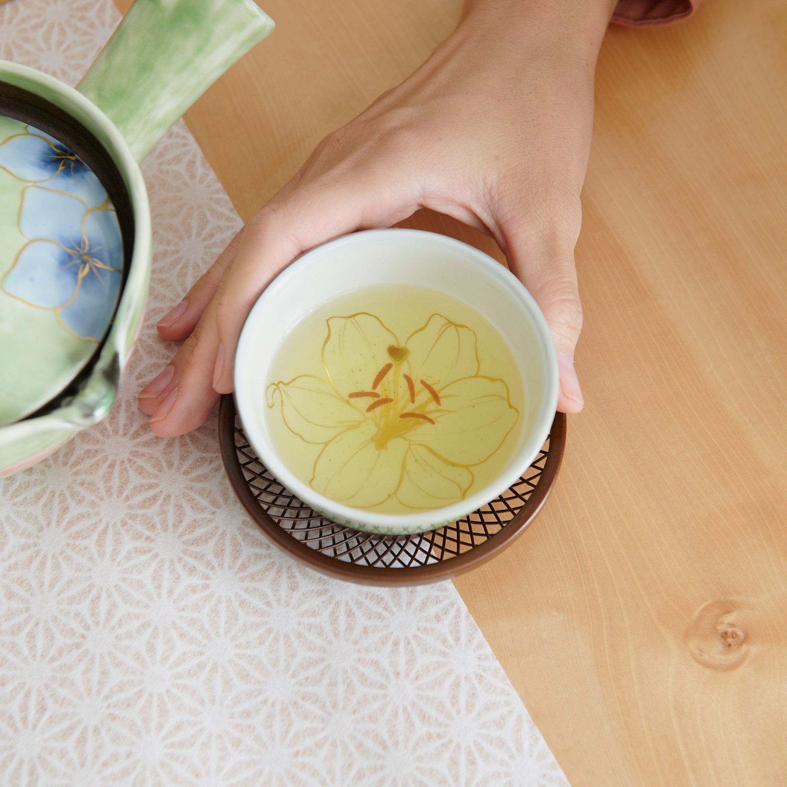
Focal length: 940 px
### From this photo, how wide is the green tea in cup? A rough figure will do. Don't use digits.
Eight centimetres.

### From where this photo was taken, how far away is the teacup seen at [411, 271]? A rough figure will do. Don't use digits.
Twenty-eight centimetres.

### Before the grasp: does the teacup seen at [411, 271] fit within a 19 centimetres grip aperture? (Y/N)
Y.

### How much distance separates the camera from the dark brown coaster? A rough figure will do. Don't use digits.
Twenty-nine centimetres.

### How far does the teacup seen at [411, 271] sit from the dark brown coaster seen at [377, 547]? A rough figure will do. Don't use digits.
Eight centimetres.

